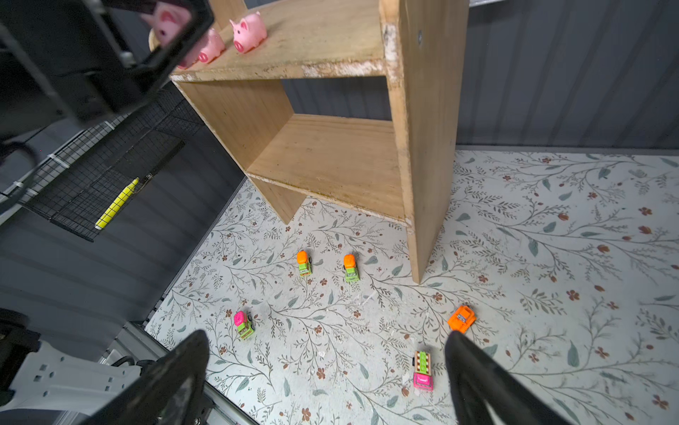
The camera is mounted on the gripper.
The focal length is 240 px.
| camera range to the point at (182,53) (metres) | 0.146 |
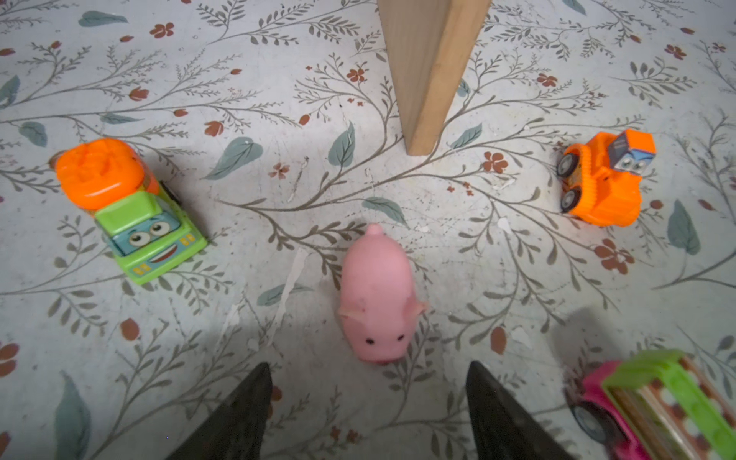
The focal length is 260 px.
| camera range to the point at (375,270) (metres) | 0.097 |
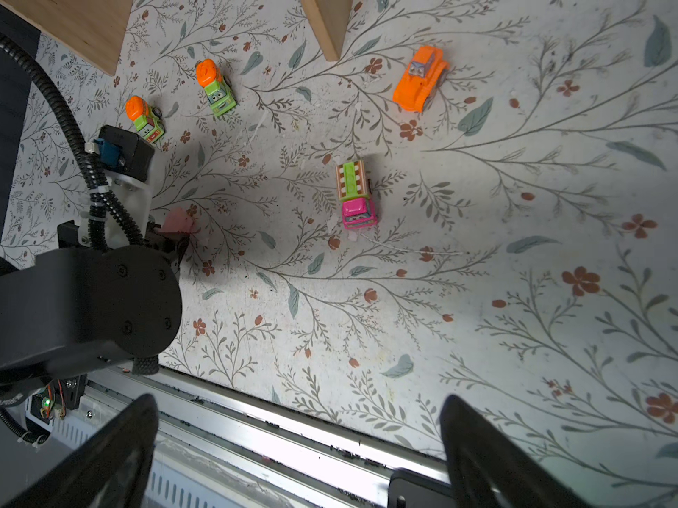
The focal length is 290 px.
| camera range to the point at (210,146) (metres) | 0.332 |
